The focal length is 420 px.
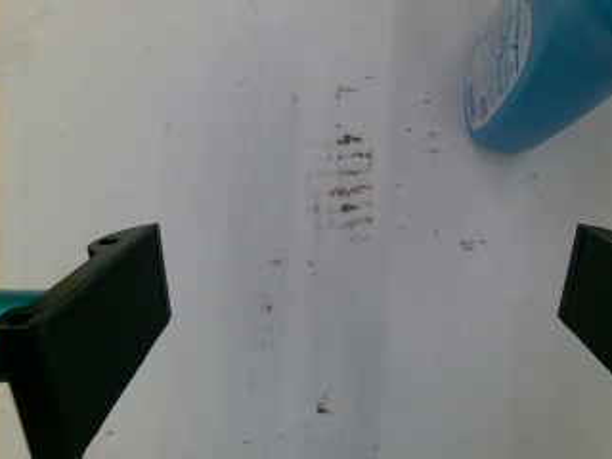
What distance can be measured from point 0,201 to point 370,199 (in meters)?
0.27

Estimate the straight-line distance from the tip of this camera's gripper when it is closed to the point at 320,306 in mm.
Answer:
169

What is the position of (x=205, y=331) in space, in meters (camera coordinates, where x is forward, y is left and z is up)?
(0.290, 0.069, -0.071)

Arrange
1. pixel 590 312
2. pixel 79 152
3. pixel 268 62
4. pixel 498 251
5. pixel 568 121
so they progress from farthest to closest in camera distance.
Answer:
pixel 79 152, pixel 268 62, pixel 498 251, pixel 568 121, pixel 590 312

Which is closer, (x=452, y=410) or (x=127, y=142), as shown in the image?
(x=452, y=410)

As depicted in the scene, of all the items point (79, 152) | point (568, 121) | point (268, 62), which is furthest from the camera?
point (79, 152)

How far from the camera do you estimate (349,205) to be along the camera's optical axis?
27.4 centimetres

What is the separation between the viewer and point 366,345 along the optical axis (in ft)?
0.89

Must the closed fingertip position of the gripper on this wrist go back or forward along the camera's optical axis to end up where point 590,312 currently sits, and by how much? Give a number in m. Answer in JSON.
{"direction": "back", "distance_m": 0.024}

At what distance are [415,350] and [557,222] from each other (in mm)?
120

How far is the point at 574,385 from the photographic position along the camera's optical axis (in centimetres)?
24.8

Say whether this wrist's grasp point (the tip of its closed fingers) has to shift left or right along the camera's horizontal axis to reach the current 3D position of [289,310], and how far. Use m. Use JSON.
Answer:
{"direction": "left", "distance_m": 0.026}

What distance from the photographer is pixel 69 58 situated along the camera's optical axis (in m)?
0.31

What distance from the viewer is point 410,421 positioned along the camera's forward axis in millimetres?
265

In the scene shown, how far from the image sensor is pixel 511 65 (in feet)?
0.57

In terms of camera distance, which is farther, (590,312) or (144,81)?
(144,81)

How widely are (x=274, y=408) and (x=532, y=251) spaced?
197mm

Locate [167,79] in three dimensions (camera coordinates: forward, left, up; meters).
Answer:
(0.298, 0.098, 0.106)

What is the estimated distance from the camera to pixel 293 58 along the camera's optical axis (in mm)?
282

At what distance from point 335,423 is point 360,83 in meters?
0.23

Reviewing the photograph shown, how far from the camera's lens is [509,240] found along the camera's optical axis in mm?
256

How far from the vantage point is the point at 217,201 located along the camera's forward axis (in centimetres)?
29.0

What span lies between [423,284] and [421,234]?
0.106 feet

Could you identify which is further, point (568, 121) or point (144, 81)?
point (144, 81)

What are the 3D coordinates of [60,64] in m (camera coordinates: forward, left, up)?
(0.313, 0.180, 0.122)

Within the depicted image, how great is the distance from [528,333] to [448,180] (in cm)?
10.9

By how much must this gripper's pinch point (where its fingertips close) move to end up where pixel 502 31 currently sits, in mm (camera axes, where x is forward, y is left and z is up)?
(76, -76, 100)
